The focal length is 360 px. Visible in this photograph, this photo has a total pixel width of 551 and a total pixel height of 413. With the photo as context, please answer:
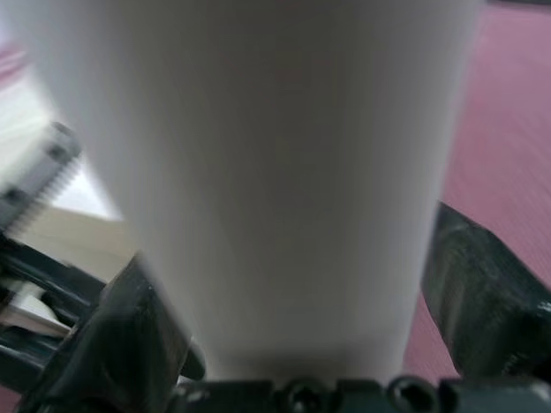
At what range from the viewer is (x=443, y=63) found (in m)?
0.06

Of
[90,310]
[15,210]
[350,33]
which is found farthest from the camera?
[15,210]

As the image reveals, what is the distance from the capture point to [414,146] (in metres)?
0.06

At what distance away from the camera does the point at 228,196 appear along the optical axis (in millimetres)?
53

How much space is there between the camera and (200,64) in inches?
1.69

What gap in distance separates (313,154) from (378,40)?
0.02 meters

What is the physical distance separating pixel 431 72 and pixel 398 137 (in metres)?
0.01

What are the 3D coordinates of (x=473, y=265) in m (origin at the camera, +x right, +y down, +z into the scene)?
(0.037, 0.011, 0.066)

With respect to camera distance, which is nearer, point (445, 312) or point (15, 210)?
point (445, 312)

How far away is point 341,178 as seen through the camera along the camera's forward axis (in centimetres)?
5.2

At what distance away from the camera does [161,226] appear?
0.198 feet

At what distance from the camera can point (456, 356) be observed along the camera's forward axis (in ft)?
0.23

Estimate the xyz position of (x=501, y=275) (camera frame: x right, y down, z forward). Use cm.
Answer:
(4.0, 1.2, 6.3)

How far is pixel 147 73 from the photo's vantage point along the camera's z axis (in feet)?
0.15

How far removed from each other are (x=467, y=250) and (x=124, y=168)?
64mm

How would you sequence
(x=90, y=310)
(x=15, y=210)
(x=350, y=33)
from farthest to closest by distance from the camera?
(x=15, y=210) > (x=90, y=310) > (x=350, y=33)

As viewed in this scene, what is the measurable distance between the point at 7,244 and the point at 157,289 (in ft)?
0.28

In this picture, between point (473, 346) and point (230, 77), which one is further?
point (473, 346)

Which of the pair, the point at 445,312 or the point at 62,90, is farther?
the point at 445,312

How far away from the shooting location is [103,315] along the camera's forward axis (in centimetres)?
6.3

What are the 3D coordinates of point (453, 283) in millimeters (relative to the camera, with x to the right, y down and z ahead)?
(35, 15, 70)

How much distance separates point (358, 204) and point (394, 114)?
0.01 metres

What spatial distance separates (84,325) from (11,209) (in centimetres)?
8.6
